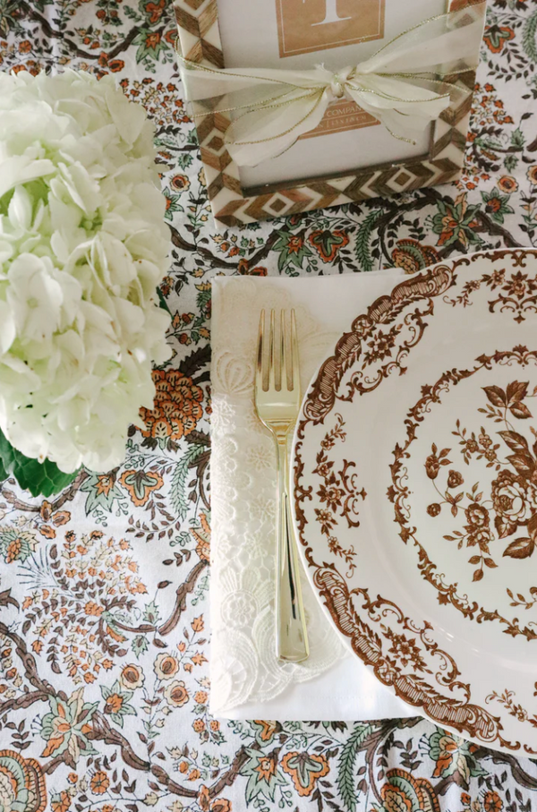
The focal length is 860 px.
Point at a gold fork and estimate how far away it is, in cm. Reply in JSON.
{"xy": [282, 425], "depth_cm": 47.0}
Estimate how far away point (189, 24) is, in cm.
40.5
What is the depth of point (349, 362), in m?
0.458
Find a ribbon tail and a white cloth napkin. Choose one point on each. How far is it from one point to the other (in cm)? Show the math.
Ribbon tail: pixel (399, 103), depth ≈ 44.9 cm
White cloth napkin: pixel (257, 514), depth ≈ 46.3 cm
Offset across the image ≈ 23.0 cm
Depth offset = 46.3 − 44.9 = 1.4 cm
Distance = √(offset across the image² + depth offset²) = √(23.0² + 1.4²) = 23.0 cm
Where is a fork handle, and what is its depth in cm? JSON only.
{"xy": [288, 573], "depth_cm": 44.6}
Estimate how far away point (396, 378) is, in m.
0.469
